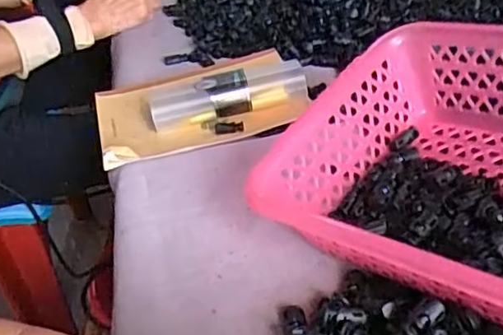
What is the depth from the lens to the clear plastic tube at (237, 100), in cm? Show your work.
Opposite edges: (151, 122), (305, 78)
Physical size across the view ≈ 16.2 cm
Size in the image = √((305 - 151)² + (122 - 78)²) = 160 px
Focal length ≈ 610 px
Distance from the camera = focal length · physical size / size in the image = 610 · 16.2 / 160 = 61.8 cm
